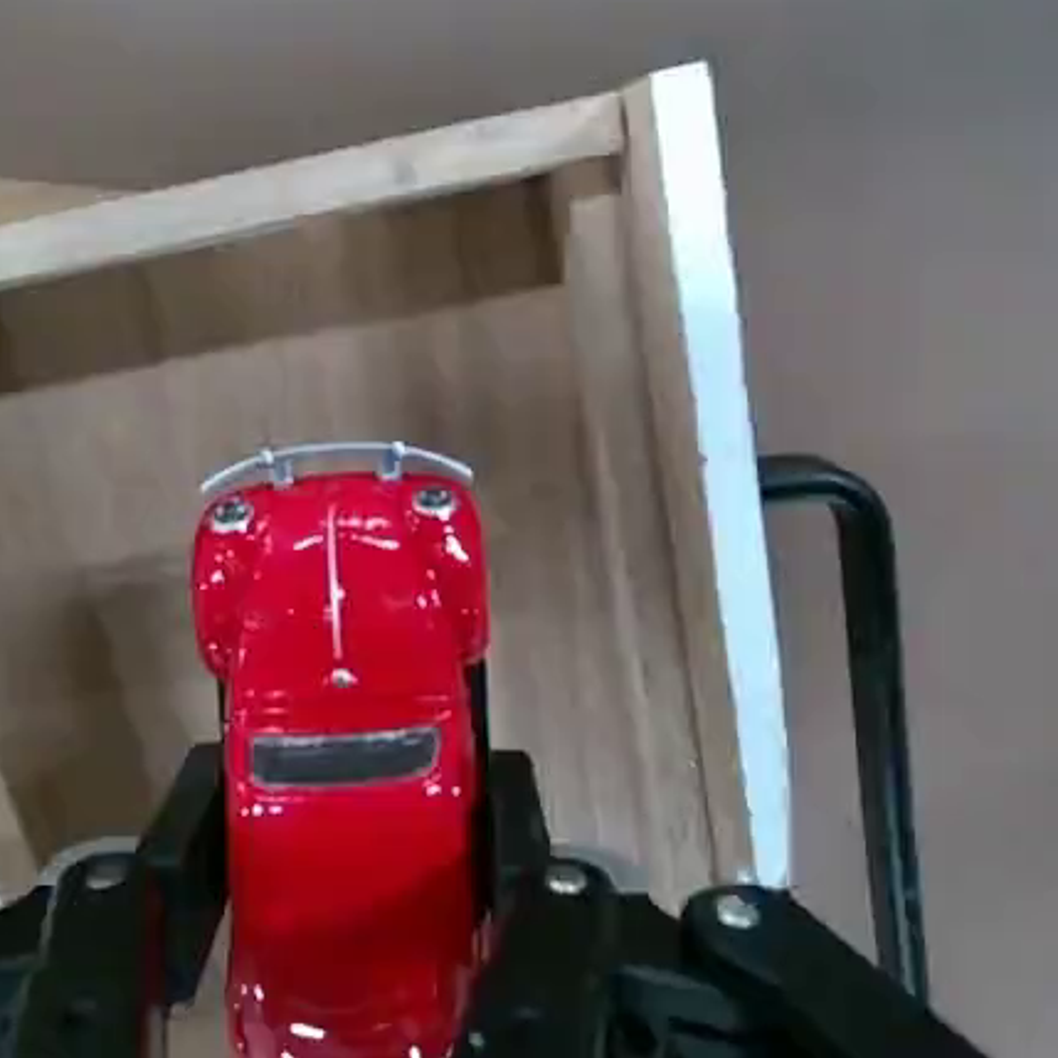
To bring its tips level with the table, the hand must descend 197 millimetres.
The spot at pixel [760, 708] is 179 millimetres above the table.
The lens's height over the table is 334 millimetres.
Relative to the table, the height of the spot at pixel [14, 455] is 133 millimetres.
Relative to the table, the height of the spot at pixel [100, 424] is 131 millimetres.
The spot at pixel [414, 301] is 123 millimetres above the table.
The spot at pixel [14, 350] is 133 millimetres above the table.
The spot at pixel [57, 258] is 174 millimetres above the table.
